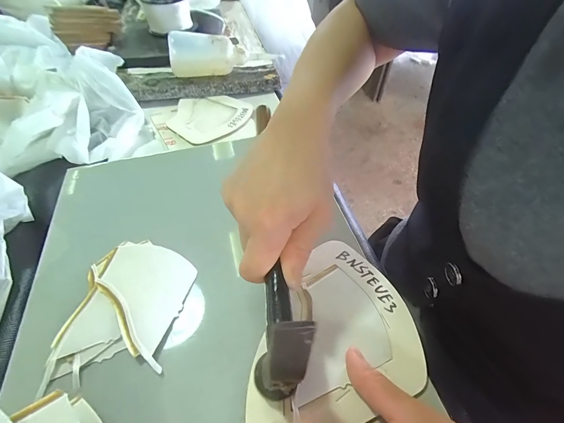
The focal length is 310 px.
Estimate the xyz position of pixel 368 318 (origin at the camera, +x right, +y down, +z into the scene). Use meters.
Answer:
(0.067, 0.083, 0.240)

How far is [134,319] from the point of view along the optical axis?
239mm

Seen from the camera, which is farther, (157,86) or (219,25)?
(219,25)

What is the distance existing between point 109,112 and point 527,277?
49.6cm

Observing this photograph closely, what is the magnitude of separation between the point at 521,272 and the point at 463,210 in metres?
0.05

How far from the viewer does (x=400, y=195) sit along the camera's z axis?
4.561ft

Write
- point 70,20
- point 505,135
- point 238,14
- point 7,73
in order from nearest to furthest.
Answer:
point 505,135 < point 7,73 < point 70,20 < point 238,14

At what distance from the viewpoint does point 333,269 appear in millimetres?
270

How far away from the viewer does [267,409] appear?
20.1 cm

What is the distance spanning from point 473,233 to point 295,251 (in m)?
0.11

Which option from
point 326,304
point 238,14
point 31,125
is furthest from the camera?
point 238,14

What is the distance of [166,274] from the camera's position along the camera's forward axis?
0.885ft

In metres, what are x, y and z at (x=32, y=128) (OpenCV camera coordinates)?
(-0.300, -0.099, 0.372)

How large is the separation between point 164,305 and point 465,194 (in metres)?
0.23

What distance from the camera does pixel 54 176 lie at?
396mm

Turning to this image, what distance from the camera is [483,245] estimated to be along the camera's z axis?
183mm

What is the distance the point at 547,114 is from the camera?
0.526ft

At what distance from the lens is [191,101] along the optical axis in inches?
20.00

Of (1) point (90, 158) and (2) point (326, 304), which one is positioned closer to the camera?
(2) point (326, 304)

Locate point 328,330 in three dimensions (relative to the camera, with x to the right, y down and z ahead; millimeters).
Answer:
(35, 90, 234)

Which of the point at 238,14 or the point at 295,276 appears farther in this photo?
the point at 238,14

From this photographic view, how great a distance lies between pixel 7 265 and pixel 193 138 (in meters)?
0.25

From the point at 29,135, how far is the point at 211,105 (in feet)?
0.79
